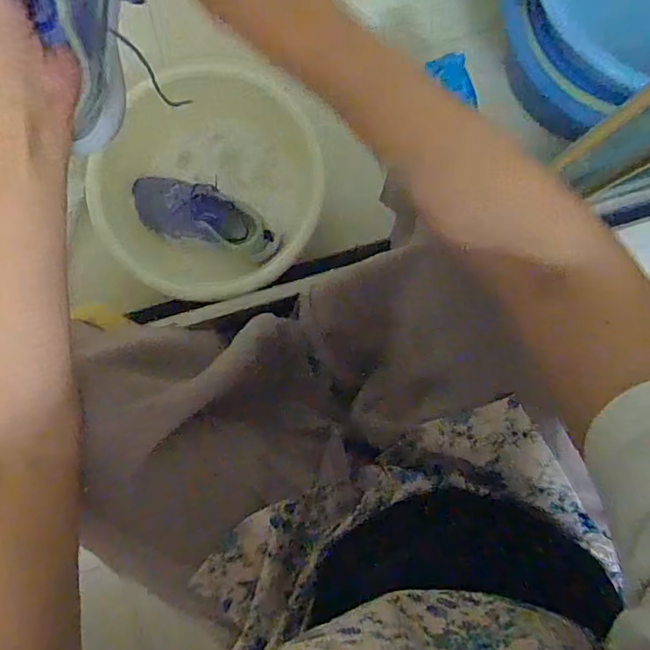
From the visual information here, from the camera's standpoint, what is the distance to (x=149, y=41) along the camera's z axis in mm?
786

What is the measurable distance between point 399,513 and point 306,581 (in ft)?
0.352

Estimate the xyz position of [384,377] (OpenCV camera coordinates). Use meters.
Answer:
(0.066, 0.059, 0.596)

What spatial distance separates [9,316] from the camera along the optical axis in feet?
1.045

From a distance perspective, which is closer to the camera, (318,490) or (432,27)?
(318,490)

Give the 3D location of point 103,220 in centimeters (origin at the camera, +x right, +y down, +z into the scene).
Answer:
(-33.2, -15.7, 79.6)

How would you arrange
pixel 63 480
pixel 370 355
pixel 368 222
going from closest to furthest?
pixel 63 480 < pixel 370 355 < pixel 368 222

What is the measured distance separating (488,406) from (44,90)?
0.384 metres

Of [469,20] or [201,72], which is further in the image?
[469,20]

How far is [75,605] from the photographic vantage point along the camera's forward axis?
295 mm

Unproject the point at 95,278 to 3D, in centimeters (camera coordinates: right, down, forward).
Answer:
(-33.5, -6.8, 77.4)

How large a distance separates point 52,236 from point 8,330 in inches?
2.55

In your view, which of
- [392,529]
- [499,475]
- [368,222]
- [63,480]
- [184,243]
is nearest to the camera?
[63,480]

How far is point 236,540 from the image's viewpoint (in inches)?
16.52

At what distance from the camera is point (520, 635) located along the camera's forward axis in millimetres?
283

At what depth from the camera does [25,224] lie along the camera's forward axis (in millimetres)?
326

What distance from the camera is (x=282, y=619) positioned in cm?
43.0

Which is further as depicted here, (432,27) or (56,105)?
(432,27)

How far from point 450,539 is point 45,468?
349mm

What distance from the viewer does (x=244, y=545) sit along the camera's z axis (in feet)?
1.381

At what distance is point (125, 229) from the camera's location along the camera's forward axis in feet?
2.728

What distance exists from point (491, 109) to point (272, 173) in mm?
491

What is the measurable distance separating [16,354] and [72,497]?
92mm
